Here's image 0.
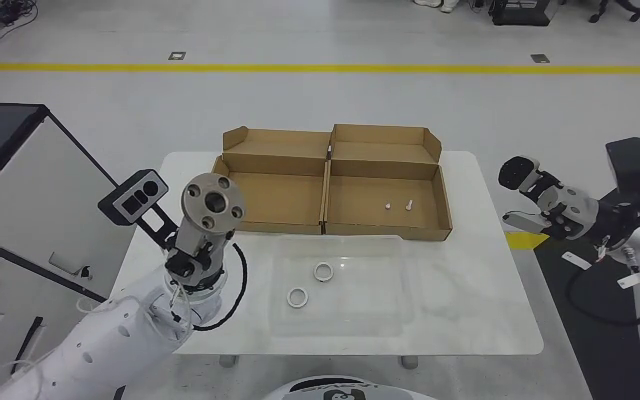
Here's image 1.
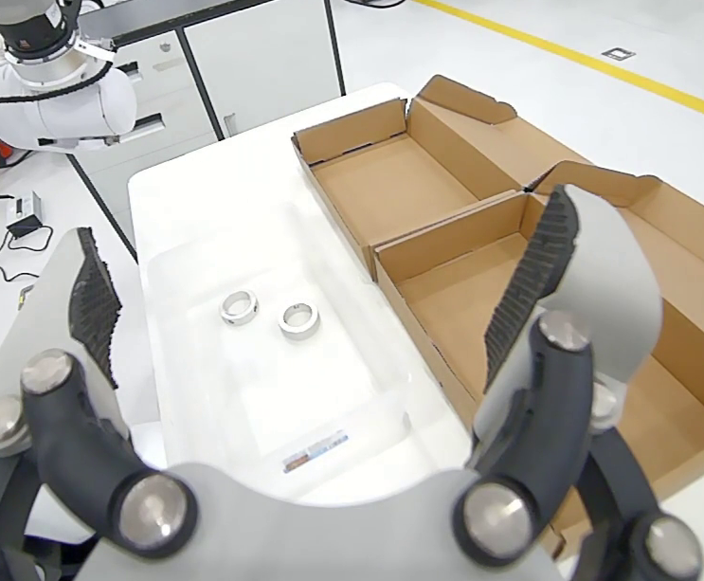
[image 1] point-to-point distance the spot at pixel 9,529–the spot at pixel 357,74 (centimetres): 288.1
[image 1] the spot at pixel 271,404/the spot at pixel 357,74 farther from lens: spot at pixel 357,74
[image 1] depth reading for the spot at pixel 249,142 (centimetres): 86.9
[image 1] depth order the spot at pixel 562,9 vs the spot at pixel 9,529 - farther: spot at pixel 562,9
